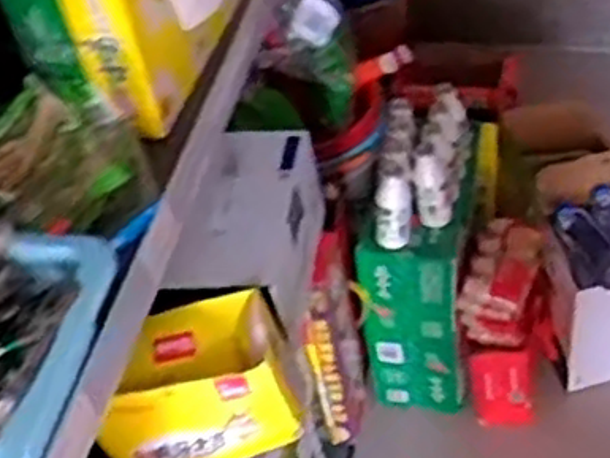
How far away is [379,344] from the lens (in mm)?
1561

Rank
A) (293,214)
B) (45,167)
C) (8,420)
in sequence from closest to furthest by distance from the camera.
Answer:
(8,420) → (45,167) → (293,214)

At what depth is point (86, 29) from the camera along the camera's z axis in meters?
0.834

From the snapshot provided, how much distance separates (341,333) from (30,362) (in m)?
0.818

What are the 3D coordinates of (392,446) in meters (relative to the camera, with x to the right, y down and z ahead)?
(0.156, 0.390, 1.683)

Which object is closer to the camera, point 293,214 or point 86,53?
point 86,53

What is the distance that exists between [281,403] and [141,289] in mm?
274

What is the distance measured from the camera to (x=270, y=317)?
103.2 centimetres

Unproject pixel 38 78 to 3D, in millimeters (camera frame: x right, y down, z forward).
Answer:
(-225, -129, 867)

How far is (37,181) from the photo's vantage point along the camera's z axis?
0.797m

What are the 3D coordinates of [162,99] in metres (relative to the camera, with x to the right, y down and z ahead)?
(-0.123, -0.114, 0.869)

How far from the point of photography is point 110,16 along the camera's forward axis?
82.1 cm

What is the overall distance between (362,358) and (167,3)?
82.4 centimetres

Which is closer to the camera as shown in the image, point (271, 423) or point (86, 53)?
point (86, 53)

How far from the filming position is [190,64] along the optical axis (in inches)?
36.38

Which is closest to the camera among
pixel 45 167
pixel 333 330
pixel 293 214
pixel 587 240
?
pixel 45 167

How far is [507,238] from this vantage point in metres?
1.435

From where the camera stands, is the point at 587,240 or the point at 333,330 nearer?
the point at 333,330

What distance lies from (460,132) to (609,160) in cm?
35.0

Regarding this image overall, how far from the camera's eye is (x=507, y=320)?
56.96 inches

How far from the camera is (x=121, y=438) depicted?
100.6 cm

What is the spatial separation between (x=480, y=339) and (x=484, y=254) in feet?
0.467

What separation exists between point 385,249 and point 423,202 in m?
0.091
